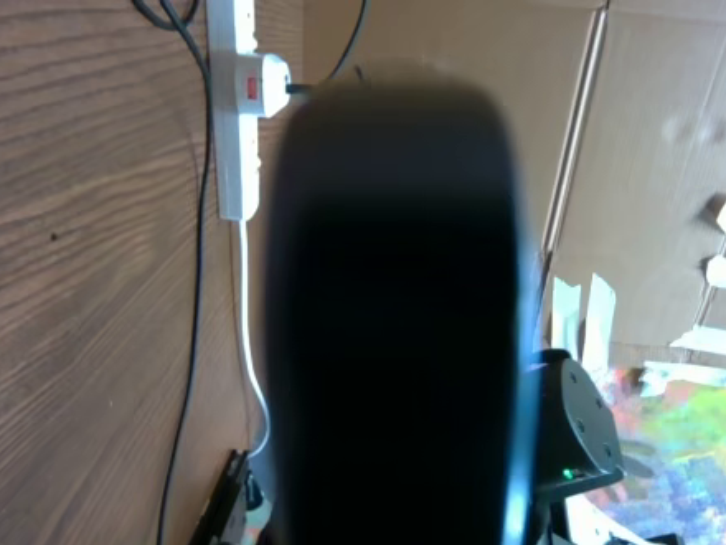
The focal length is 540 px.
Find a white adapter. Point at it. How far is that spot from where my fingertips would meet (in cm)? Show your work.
Where the fingertips would meet: at (393, 488), depth ≈ 9.5 cm
White adapter: at (249, 75), depth ≈ 44.1 cm
Ahead = object depth - fingertip depth = 44.1 - 9.5 = 34.6 cm
Right of the fingertips ≈ -12.2 cm
Down from the fingertips ≈ -21.8 cm
Total distance = √(ahead² + right² + down²) = √(34.6² + (-12.2)² + (-21.8)²) = 42.7 cm
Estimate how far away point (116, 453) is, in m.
0.355
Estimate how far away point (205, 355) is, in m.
0.508
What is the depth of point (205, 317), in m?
0.498
